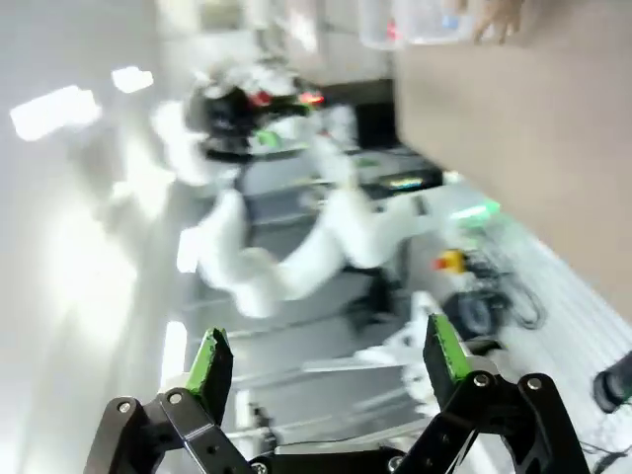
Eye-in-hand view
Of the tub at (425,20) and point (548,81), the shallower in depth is point (548,81).
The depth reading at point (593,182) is 370 mm.
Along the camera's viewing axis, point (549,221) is 482 mm out.
